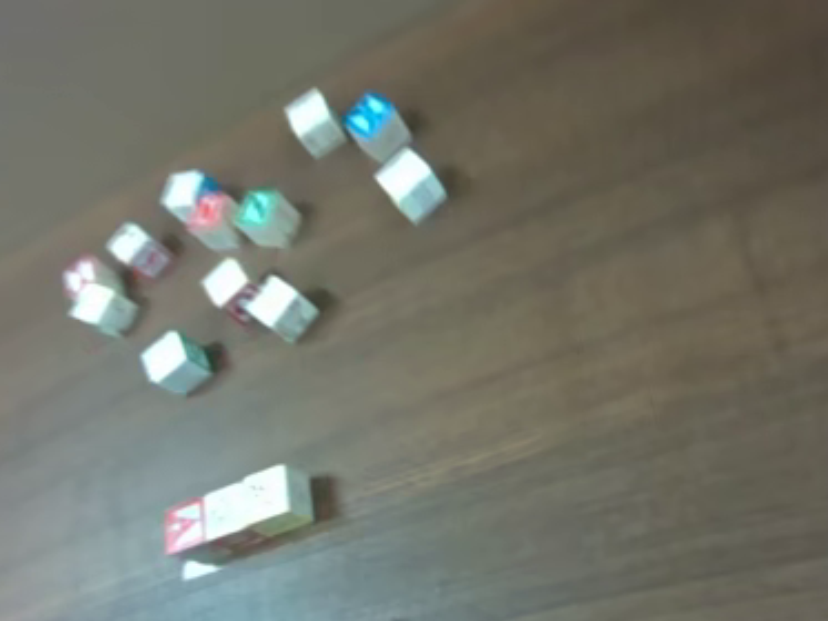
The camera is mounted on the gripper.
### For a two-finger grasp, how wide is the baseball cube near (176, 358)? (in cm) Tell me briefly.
I'd put it at 4.2 cm.

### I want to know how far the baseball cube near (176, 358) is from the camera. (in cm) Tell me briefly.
Roughly 50.2 cm from the viewpoint.

